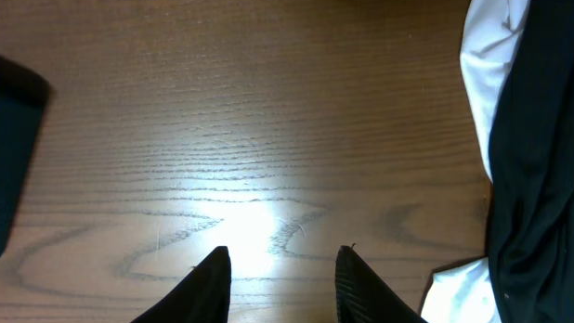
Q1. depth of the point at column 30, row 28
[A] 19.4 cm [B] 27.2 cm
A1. [A] 19.4 cm

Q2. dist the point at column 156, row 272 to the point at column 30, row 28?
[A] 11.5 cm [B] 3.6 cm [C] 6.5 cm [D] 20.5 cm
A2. [D] 20.5 cm

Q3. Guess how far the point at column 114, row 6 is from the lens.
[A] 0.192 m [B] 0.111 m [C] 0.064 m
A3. [A] 0.192 m

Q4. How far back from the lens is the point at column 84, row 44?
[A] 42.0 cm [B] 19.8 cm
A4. [B] 19.8 cm

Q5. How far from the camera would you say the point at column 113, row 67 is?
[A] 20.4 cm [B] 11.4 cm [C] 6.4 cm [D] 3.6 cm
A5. [A] 20.4 cm

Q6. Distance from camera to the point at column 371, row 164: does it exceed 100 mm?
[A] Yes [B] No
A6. [A] Yes

